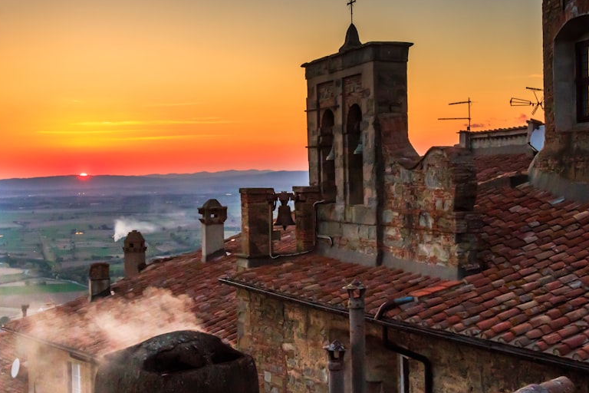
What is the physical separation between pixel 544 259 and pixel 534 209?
5.79ft

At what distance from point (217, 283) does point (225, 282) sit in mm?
4723

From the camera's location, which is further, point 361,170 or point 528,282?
point 361,170

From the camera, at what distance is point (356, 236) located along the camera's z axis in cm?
1146

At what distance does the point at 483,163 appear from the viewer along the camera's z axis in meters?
15.2

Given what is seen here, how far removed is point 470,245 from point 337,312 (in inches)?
76.4

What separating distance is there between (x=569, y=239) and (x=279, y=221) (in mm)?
5464

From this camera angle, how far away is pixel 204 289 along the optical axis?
16718mm

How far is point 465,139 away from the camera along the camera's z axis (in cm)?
1961

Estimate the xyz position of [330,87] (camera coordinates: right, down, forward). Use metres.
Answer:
(0.63, -1.90, 12.35)

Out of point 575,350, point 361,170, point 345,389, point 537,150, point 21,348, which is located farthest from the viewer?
point 21,348

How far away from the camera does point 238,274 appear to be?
12.3 meters

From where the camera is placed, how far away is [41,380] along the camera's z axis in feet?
62.7

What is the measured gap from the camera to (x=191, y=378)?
2442mm

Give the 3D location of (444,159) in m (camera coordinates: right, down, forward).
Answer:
(1.97, -0.49, 9.40)

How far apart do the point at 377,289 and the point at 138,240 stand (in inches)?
584

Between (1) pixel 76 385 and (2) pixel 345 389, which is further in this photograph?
(1) pixel 76 385

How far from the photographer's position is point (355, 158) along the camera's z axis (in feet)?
39.6

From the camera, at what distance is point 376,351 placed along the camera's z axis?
31.0ft

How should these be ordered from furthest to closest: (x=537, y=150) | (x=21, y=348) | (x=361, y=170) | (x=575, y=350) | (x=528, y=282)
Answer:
(x=21, y=348)
(x=537, y=150)
(x=361, y=170)
(x=528, y=282)
(x=575, y=350)

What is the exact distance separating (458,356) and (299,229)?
5.15 metres

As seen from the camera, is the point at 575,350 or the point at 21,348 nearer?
the point at 575,350

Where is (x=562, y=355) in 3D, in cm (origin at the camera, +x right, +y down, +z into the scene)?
(244, 145, 656)
